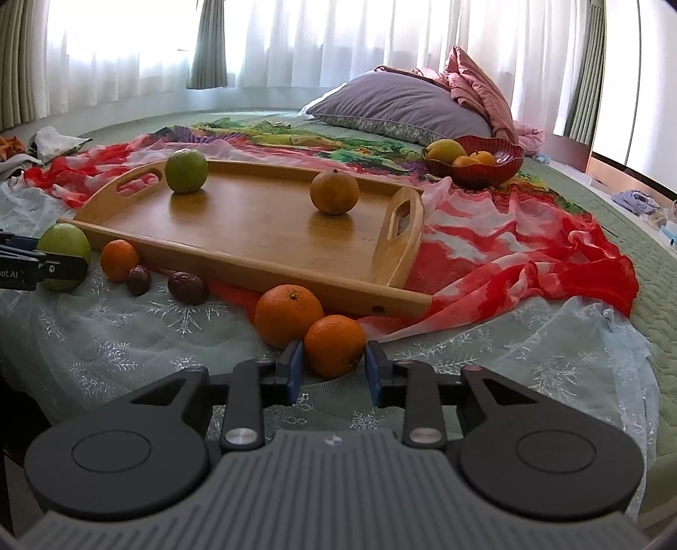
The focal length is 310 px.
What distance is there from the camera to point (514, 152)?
1.771 feet

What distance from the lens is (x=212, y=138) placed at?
2.253 feet

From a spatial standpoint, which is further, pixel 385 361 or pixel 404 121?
pixel 404 121

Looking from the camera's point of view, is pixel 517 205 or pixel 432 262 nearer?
pixel 432 262

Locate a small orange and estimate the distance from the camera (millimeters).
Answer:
[334, 345], 139 millimeters

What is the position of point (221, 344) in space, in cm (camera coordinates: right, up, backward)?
(-6.7, -4.5, -17.6)

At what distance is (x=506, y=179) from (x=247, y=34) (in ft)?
5.778

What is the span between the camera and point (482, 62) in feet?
4.272

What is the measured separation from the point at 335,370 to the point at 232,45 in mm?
2057

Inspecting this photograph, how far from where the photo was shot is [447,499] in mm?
38

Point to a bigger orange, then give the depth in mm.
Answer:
(288,313), 171 mm

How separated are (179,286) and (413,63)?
1.711 metres

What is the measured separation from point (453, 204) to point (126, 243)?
0.396 m

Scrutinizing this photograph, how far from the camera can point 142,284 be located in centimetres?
20.0

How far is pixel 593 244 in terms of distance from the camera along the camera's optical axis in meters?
0.321

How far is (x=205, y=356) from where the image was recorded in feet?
0.545

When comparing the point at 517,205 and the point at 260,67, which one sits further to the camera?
the point at 260,67

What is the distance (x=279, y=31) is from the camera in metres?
1.434

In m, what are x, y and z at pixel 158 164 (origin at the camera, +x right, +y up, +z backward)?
(-0.250, 0.150, -0.383)
